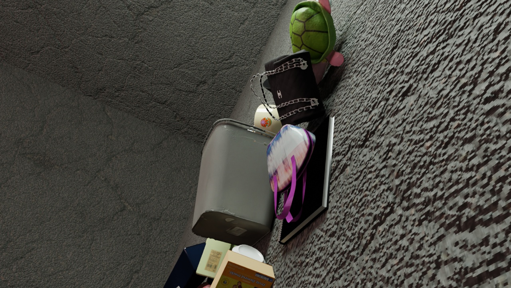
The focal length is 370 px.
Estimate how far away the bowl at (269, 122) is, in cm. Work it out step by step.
Edges: (272, 104), (272, 137)
True size ≈ 8.3 cm
Size in the image = 137 - 104 = 33 px
Depth = focal length * true size / size in the image = 370 * 8.3 / 33 = 93.1 cm
